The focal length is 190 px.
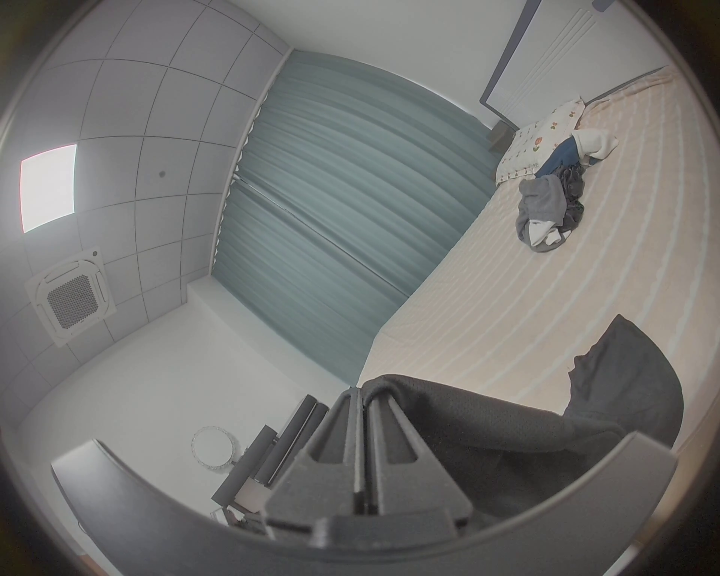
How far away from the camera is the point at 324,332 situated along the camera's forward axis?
7.938 feet

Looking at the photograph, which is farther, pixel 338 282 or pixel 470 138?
pixel 338 282

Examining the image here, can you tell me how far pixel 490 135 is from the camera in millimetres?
1155

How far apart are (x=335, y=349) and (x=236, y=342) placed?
1409mm

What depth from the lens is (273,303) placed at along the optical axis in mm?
2490

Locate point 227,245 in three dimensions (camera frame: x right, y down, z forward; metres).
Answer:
(-1.864, -0.606, 2.395)

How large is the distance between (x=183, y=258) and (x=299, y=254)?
1693mm

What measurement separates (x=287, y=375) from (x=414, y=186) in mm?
2582

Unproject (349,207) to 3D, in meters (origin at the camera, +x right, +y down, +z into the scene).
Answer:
(-0.091, -0.758, 1.757)

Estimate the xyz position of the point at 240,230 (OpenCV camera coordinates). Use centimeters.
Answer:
(-153.1, -74.8, 222.4)

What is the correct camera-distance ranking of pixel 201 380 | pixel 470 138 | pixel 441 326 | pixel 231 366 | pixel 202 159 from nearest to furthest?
pixel 441 326 < pixel 470 138 < pixel 202 159 < pixel 201 380 < pixel 231 366

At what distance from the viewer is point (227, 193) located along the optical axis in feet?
6.782

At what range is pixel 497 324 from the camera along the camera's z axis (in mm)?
450

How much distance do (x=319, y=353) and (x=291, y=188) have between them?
6.854 feet

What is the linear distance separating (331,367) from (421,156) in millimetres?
2708

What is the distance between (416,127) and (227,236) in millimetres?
2619

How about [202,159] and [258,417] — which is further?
[258,417]

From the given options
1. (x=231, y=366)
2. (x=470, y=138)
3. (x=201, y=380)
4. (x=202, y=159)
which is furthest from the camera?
(x=231, y=366)

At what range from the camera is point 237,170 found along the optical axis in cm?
192.9

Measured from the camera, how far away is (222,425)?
5.602 ft

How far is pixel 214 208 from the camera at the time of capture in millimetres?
2060

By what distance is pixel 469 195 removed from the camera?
1.417 meters
